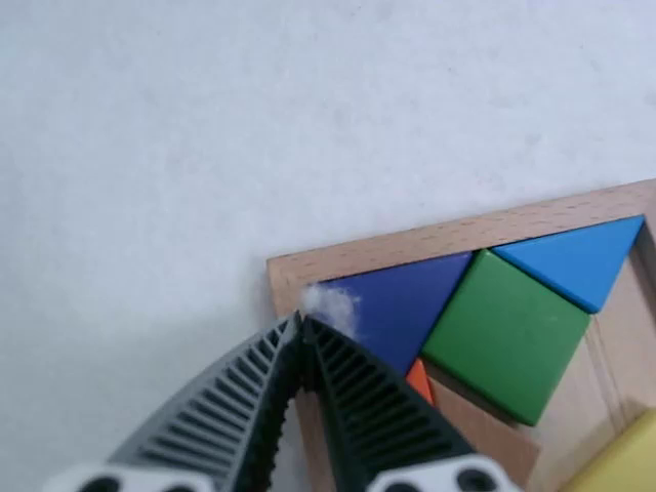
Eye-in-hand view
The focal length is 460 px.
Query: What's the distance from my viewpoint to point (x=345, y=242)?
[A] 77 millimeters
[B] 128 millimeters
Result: [B] 128 millimeters
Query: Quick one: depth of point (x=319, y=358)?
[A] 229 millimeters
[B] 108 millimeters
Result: [B] 108 millimeters
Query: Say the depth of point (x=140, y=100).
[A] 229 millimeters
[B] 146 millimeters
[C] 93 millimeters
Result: [B] 146 millimeters
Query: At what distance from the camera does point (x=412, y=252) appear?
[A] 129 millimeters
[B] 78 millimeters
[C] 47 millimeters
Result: [A] 129 millimeters
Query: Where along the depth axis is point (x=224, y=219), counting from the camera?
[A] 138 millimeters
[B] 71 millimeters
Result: [A] 138 millimeters
